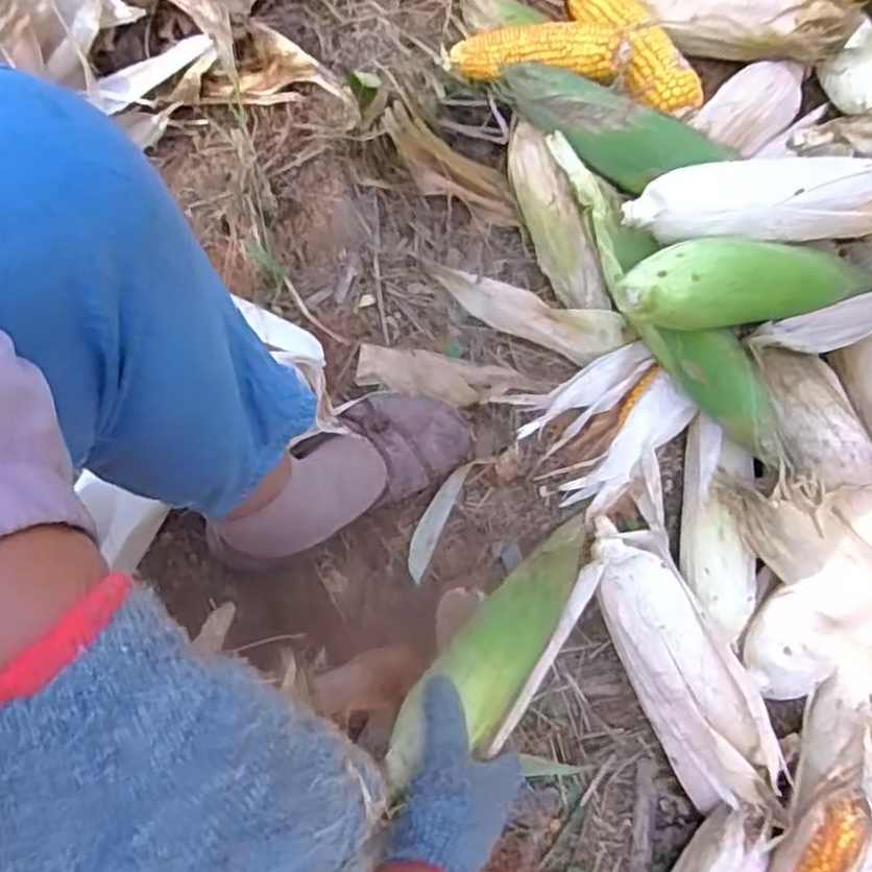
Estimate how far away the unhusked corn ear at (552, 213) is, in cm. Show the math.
Endpoints: (519, 119), (586, 309)
Real size ~ 19.2 cm
Apparent size = sqrt((586 - 519)**2 + (309 - 119)**2) = 201 px
Focal length ~ 750 px
Depth = focal length * real size / apparent size = 750 * 19.2 / 201 = 71.6 cm
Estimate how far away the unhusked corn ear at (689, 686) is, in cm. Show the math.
Endpoints: (607, 518), (752, 807)
Real size ~ 26.3 cm
Apparent size = sqrt((752 - 607)**2 + (807 - 518)**2) = 323 px
Depth = focal length * real size / apparent size = 750 * 26.3 / 323 = 61.1 cm
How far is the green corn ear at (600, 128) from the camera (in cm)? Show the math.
Endpoints: (511, 65), (728, 160)
Real size ~ 21.2 cm
Apparent size = sqrt((728 - 511)**2 + (160 - 65)**2) = 237 px
Depth = focal length * real size / apparent size = 750 * 21.2 / 237 = 67.1 cm
